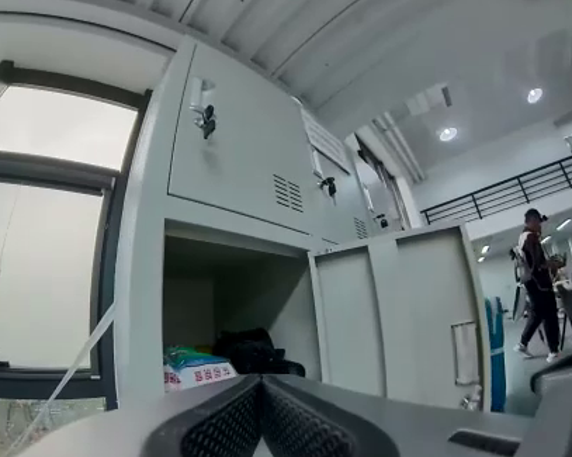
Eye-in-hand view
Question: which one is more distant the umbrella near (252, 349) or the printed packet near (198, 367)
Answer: The umbrella is farther.

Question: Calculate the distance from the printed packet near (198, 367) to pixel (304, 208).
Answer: Roughly 0.313 metres.

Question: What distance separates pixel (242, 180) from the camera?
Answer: I'd say 0.308 metres.

